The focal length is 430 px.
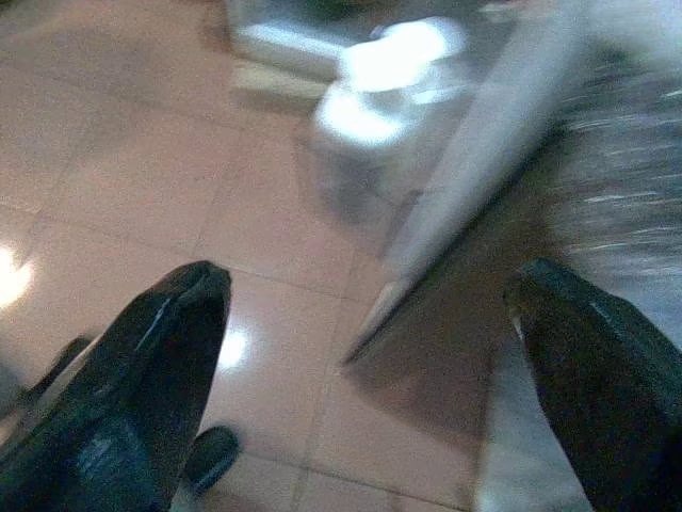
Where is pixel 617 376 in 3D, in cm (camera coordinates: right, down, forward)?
(4.4, 2.0, 6.7)

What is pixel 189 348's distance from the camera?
0.259ft

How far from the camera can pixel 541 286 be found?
3.42 inches

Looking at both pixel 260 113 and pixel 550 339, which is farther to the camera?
pixel 260 113

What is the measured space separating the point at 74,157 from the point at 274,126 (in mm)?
397

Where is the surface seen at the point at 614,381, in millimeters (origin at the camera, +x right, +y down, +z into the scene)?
(44, 21, 67)

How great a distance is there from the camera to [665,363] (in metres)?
0.063

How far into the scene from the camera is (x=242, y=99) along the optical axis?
2.926 ft

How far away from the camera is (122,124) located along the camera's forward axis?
0.862m

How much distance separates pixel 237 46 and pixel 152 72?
0.614 feet

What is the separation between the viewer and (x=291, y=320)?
0.764 meters

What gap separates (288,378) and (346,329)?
0.132m

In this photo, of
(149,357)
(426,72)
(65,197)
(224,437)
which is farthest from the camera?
(65,197)

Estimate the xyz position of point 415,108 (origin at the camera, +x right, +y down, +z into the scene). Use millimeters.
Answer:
(46, -85, 259)

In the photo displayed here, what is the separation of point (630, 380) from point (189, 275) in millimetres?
79

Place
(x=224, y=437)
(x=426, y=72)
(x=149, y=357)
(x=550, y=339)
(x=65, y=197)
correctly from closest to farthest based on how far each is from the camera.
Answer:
(x=149, y=357) → (x=550, y=339) → (x=426, y=72) → (x=224, y=437) → (x=65, y=197)

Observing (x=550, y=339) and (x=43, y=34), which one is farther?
(x=43, y=34)

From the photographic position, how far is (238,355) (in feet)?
2.416

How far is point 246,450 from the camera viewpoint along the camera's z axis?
2.233 feet

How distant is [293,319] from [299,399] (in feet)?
0.448

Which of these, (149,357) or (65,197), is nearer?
(149,357)

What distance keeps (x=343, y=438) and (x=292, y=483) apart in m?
0.103

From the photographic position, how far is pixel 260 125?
2.866ft
